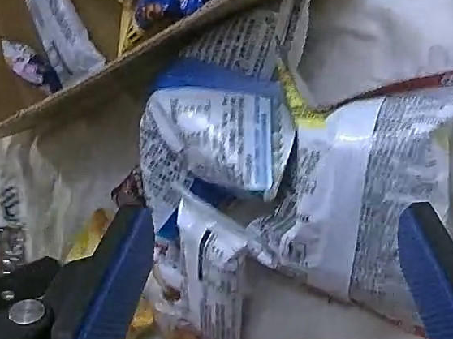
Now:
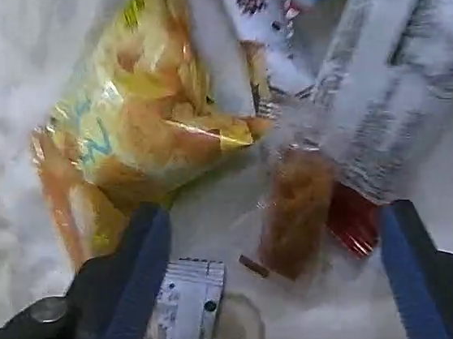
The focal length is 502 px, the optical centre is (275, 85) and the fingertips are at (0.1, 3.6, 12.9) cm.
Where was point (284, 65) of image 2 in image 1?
[172, 272]
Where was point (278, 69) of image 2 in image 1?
[169, 274]
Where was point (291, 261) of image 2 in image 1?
out of view
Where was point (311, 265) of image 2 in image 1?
out of view
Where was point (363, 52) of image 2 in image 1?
[189, 274]
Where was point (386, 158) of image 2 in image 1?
[217, 327]
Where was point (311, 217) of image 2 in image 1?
out of view
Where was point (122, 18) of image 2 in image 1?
[79, 244]
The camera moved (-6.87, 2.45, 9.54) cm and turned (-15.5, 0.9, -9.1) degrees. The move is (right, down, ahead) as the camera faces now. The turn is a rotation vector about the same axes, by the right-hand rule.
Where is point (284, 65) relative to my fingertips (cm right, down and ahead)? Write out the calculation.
Same point in image 1: (172, 272)
Lens distortion: too large to triangulate
Estimated depth ≈ 15.8 cm
Right of the camera = (x - centre x) · depth / focal length = (284 - 275) · 15.8 / 502 = 0.3 cm
Down from the camera = (y - centre y) · depth / focal length = (65 - 85) · 15.8 / 502 = -0.6 cm
From the fingertips = (right, down, depth) - fingertips = (0.3, -0.6, 15.8) - (0.1, 3.6, 12.9) = (0.2, -4.2, 2.9) cm
Is that point where the fingertips would close? no
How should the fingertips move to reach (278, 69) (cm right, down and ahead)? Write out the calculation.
Same point in image 1: (169, 274)
Lens distortion: too large to triangulate
Estimated depth ≈ 15.9 cm
Right of the camera = (x - centre x) · depth / focal length = (278 - 275) · 15.9 / 502 = 0.1 cm
Down from the camera = (y - centre y) · depth / focal length = (69 - 85) · 15.9 / 502 = -0.5 cm
From the fingertips = (right, down, depth) - fingertips = (0.1, -0.5, 15.9) - (0.1, 3.6, 12.9) = (0.0, -4.1, 3.0) cm
Is that point where the fingertips would close? no
